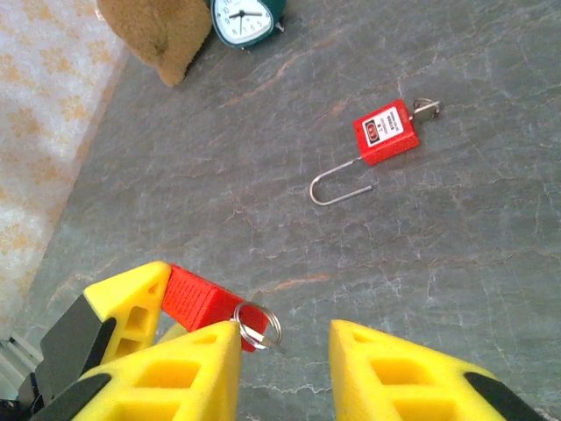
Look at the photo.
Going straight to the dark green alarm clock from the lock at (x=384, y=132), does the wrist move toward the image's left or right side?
Left
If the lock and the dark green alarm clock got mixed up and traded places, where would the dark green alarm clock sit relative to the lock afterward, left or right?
Right
